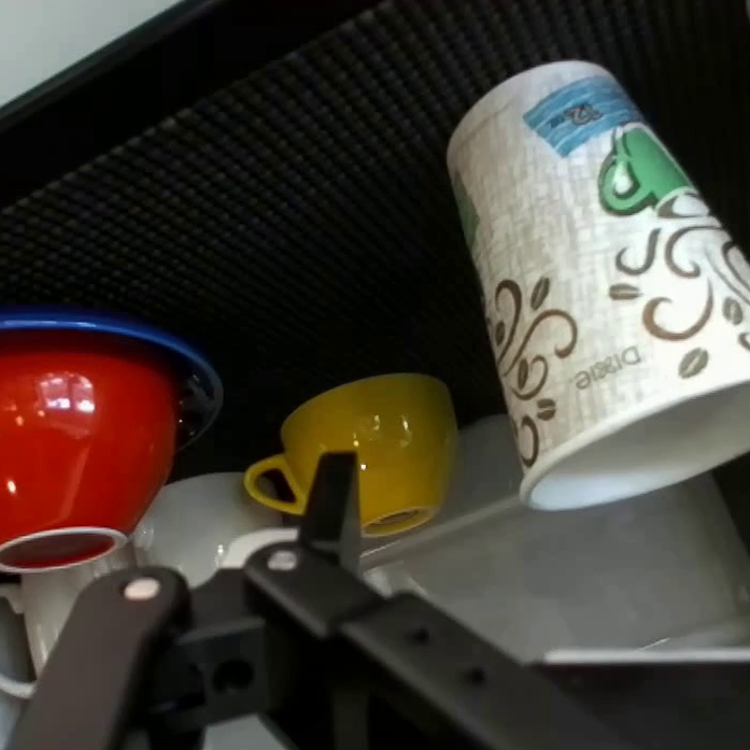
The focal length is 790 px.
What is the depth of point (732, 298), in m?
0.186
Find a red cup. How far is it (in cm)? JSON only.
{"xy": [34, 443], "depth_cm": 24.7}
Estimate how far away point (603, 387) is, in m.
0.181
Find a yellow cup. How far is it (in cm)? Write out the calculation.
Location: (379, 443)
Edges: (282, 423), (452, 471)
Apparent size = √((452 - 282)² + (471 - 423)²) = 177 px
Real size ≈ 8.9 cm
Depth = focal length × real size / apparent size = 790 × 8.9 / 177 = 39.7 cm
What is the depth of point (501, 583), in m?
0.451
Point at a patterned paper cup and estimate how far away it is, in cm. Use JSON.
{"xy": [614, 281], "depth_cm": 19.0}
